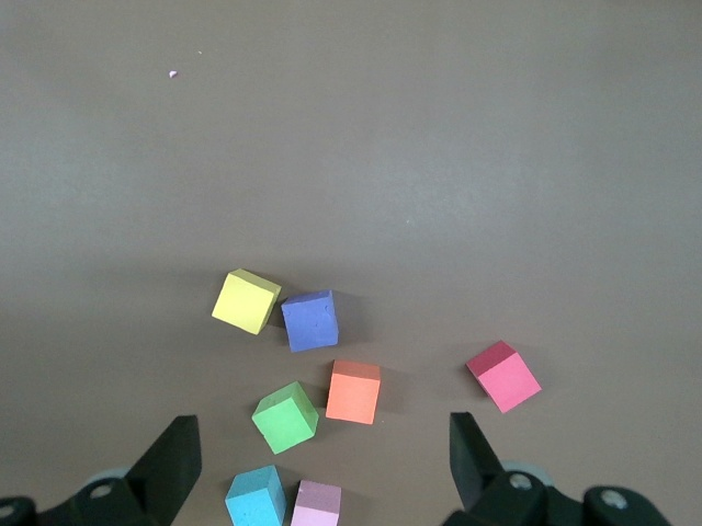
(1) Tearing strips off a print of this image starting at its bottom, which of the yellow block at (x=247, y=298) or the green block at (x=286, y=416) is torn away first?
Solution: the green block
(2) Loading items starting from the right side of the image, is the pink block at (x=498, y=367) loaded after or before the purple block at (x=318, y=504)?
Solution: before
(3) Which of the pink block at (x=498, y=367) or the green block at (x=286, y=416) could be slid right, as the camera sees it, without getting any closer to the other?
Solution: the pink block
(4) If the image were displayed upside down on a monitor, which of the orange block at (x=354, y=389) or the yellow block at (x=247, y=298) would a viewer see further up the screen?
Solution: the orange block
